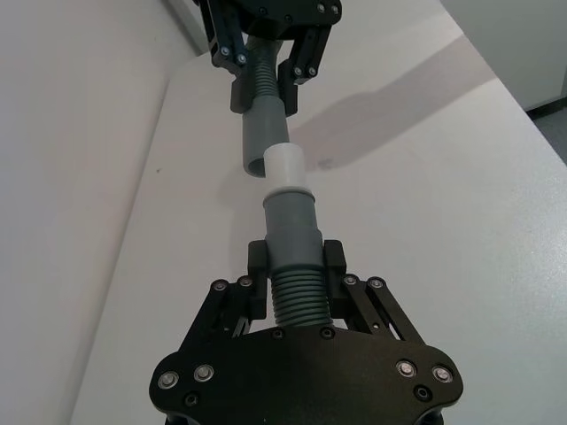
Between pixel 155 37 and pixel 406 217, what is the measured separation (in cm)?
58.1

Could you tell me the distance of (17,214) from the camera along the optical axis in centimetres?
32.5

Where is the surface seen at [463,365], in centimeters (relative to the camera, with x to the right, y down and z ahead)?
(11.2, 9.4, 21.4)

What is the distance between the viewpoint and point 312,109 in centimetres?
41.9

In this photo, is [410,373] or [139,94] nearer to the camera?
[410,373]

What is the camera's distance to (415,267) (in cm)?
26.2

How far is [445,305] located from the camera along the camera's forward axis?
0.784ft

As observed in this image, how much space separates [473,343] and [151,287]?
28.7cm

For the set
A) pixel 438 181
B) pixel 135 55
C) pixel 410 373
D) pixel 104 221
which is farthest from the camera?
pixel 135 55

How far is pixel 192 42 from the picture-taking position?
79.4 centimetres

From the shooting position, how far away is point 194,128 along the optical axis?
0.502m

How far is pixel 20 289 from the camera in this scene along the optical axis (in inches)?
12.33

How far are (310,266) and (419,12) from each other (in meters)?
0.444

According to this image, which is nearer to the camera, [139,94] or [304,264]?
[304,264]

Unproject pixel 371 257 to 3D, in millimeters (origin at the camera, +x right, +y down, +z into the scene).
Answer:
(71, 35, 280)

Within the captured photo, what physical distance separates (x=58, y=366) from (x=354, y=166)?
34.2 centimetres

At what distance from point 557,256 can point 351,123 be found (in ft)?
0.732

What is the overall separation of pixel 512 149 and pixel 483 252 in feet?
0.331

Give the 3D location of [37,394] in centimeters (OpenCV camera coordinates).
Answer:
(-21.7, 16.0, 30.6)

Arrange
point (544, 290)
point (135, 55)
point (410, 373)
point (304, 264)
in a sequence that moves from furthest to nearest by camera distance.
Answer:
1. point (135, 55)
2. point (544, 290)
3. point (304, 264)
4. point (410, 373)

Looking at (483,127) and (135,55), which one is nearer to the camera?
(483,127)

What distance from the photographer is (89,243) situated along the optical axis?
15.42 inches

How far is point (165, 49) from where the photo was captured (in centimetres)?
66.3
